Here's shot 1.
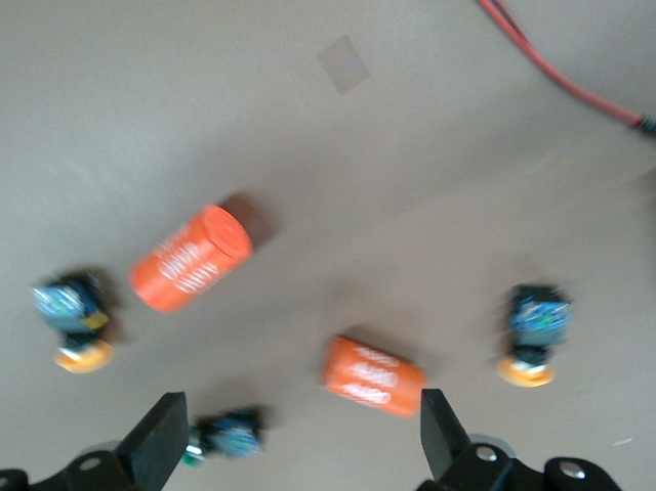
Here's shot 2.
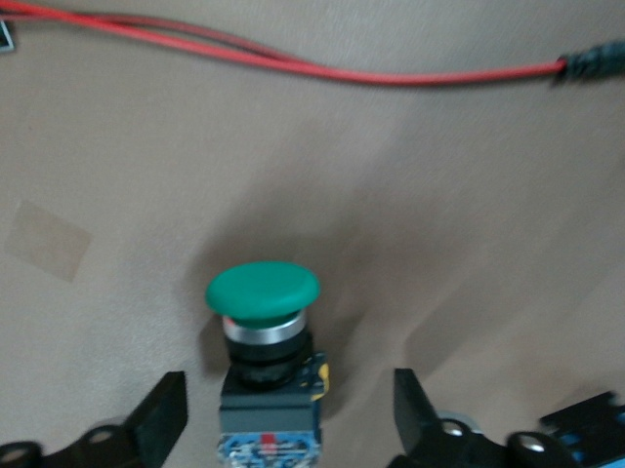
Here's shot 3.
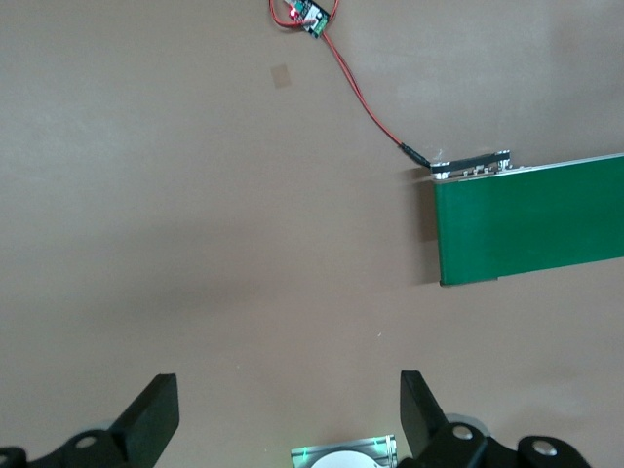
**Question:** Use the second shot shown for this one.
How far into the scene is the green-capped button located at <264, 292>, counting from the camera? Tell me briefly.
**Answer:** The green-capped button located at <264, 292> sits about 12.2 centimetres away.

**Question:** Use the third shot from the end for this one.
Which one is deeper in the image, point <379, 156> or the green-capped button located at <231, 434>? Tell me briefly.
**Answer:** The green-capped button located at <231, 434>, it's more distant.

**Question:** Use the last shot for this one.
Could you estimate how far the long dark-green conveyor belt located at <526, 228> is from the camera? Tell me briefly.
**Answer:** Depth: 53.0 centimetres.

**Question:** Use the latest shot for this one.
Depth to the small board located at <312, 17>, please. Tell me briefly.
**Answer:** 50.9 centimetres or so.

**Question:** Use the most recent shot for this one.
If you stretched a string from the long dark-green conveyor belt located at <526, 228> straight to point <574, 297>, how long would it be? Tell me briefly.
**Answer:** ~21.2 centimetres

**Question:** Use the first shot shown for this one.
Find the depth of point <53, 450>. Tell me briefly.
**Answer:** That's 43.4 centimetres.

